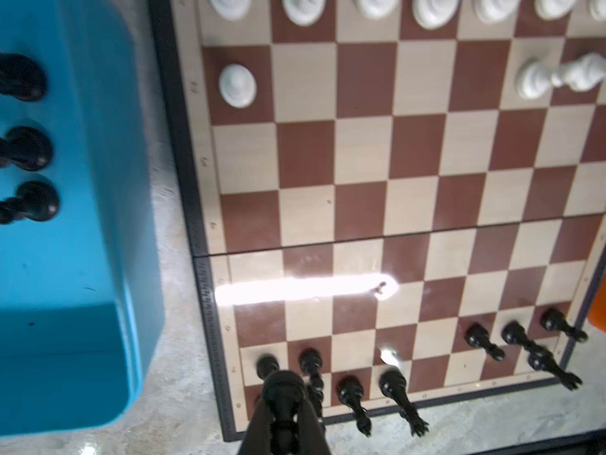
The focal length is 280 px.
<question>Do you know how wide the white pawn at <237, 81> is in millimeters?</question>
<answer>About 17 mm</answer>
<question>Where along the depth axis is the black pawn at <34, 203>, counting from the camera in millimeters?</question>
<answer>About 137 mm</answer>
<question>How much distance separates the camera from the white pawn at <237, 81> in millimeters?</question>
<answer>About 124 mm</answer>
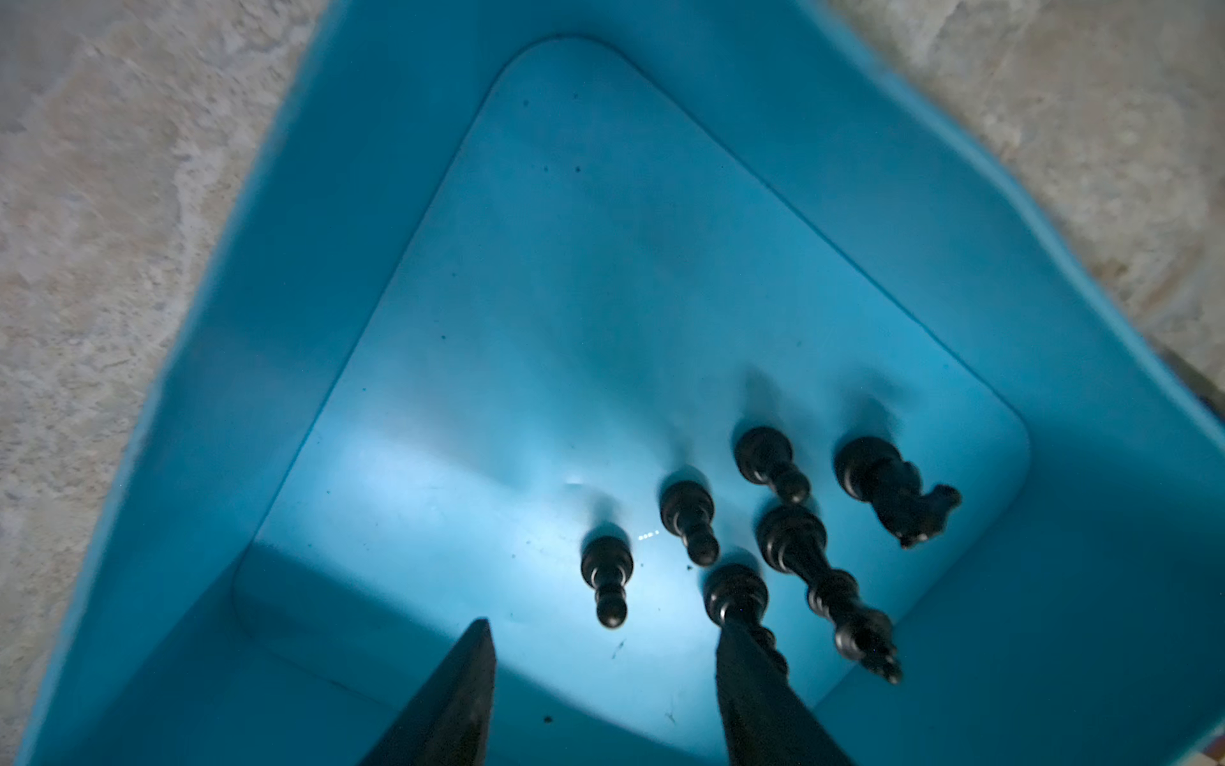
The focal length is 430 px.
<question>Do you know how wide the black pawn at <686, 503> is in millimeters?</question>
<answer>About 13 mm</answer>
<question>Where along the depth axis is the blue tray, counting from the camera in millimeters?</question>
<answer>About 106 mm</answer>
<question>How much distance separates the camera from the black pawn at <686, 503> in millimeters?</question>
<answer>About 120 mm</answer>
